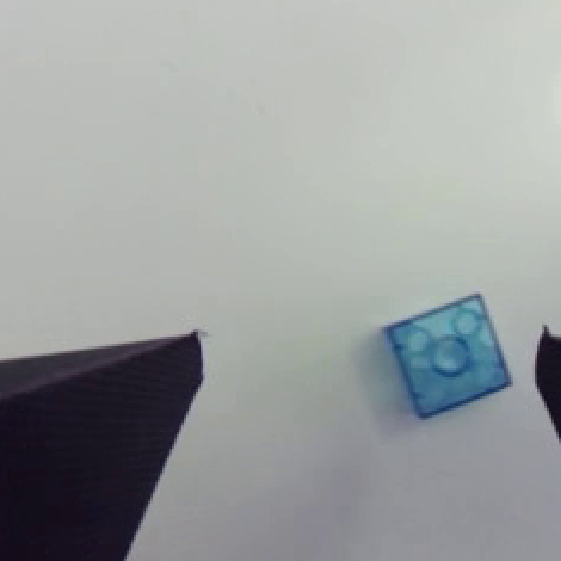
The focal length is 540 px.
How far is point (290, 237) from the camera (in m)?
0.186
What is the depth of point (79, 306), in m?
0.181
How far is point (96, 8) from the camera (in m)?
0.208
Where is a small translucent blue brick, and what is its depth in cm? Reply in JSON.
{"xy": [445, 342], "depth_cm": 16.0}
